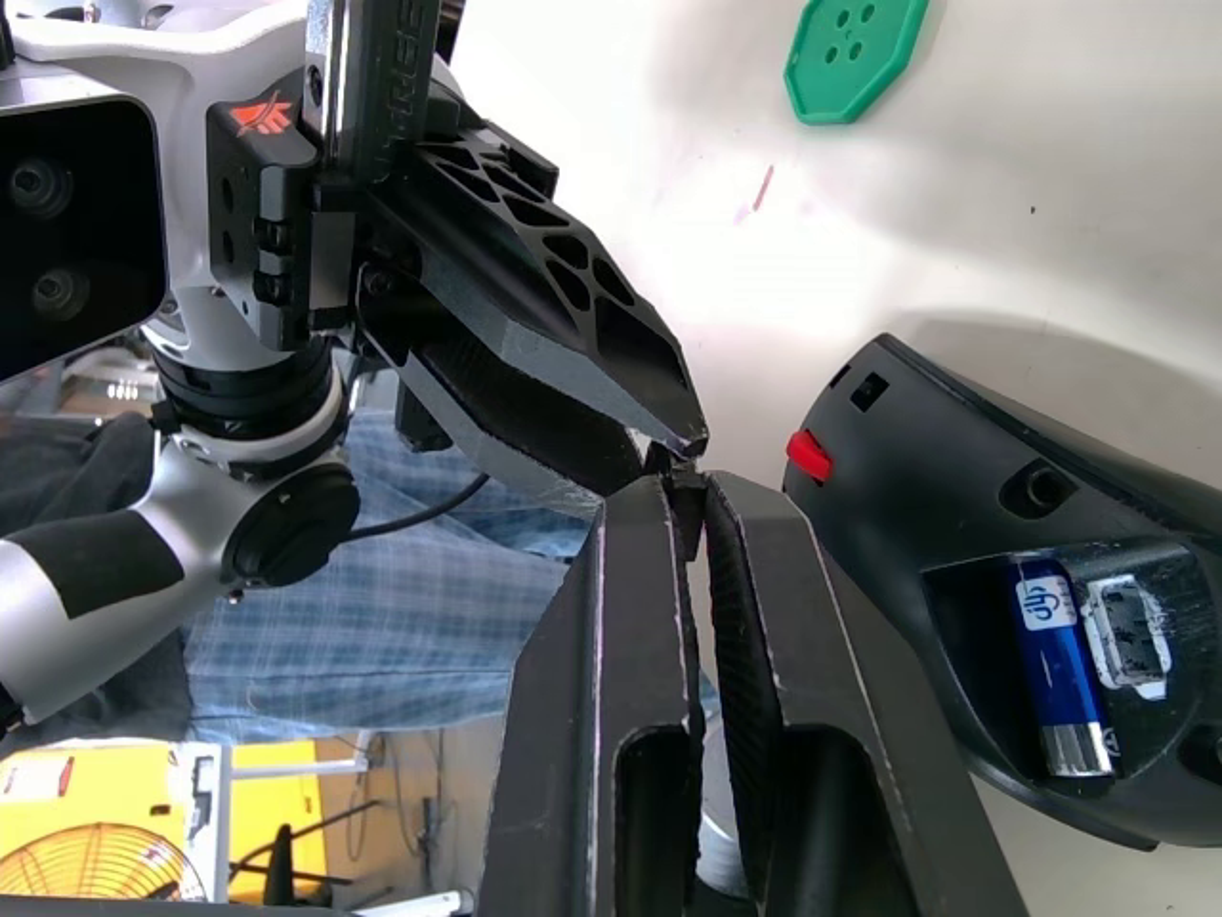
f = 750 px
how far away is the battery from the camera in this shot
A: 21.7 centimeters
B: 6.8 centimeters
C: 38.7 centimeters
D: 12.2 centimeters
D
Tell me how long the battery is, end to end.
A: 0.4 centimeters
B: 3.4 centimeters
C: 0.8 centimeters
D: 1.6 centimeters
B
